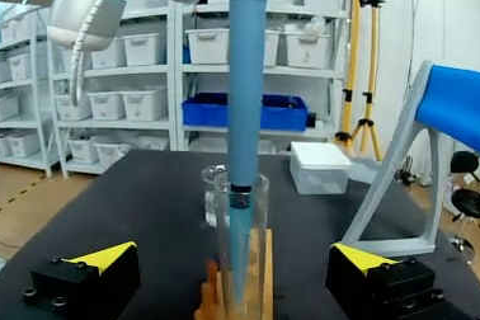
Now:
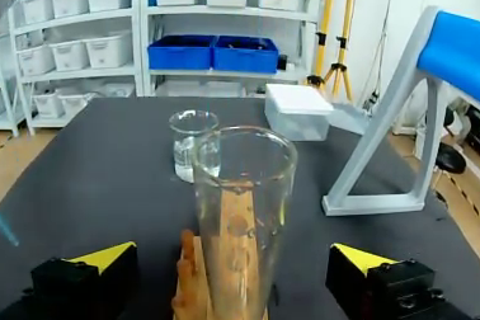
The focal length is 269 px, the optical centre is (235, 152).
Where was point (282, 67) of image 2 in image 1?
[311, 125]
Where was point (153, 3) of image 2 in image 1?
[187, 60]
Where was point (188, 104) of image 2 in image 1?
[219, 159]
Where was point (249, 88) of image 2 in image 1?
[280, 146]
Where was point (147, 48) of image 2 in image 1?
[182, 105]
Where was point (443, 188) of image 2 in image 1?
[471, 235]
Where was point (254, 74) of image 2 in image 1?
[284, 132]
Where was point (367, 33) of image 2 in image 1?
[392, 86]
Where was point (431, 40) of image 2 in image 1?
[426, 93]
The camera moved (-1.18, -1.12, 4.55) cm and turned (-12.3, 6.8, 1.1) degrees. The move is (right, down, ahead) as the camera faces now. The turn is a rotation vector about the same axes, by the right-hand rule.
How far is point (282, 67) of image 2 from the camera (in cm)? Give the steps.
Same point in image 1: (311, 125)
Lens distortion: small
Without the rotation = (311, 125) rotated by (12.3, -6.8, -1.1) degrees = (279, 65)
Shift in x = 279 − 282 = -3 px, too small to triangulate
Depth by eye ≈ 175.8 cm
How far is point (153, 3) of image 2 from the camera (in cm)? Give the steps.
Same point in image 1: (187, 60)
Lens distortion: too large to triangulate
Depth by eye ≈ 153.0 cm
